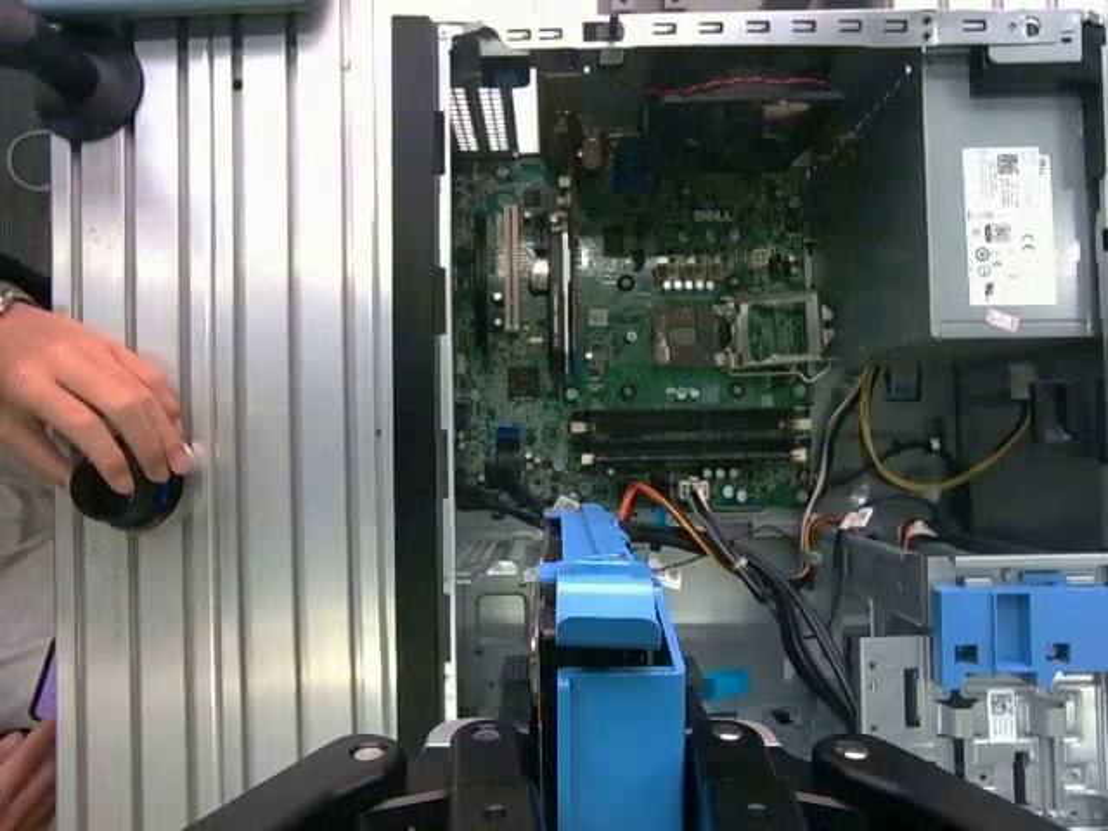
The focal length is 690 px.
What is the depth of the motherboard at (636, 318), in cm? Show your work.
Real size ≈ 20.2 cm
Endpoints: (632, 479), (640, 187)
Size in the image = sqrt((640 - 632)^2 + (479 - 187)^2) = 292 px
Distance = focal length * real size / size in the image = 690 * 20.2 / 292 = 47.7 cm
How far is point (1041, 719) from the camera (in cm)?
31.9
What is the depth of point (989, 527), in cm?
43.4
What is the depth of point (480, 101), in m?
0.395
